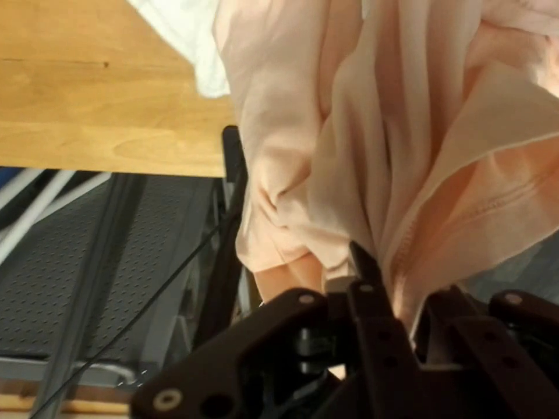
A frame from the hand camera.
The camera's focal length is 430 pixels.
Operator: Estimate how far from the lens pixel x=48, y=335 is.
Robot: It's roughly 101.0 cm from the lens.
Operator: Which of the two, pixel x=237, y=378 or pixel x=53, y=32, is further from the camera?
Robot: Pixel x=53, y=32 lies farther out.
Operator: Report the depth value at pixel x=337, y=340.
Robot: 12.1 cm, roughly.
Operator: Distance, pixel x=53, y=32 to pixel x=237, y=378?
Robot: Around 48.7 cm.
